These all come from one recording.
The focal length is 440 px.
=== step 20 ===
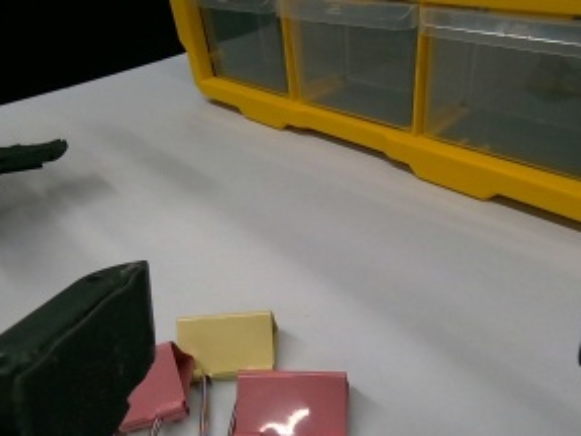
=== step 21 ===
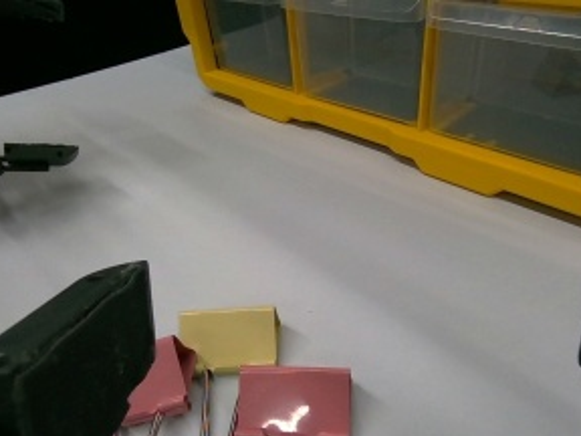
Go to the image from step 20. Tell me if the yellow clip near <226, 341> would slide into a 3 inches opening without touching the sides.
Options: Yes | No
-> Yes
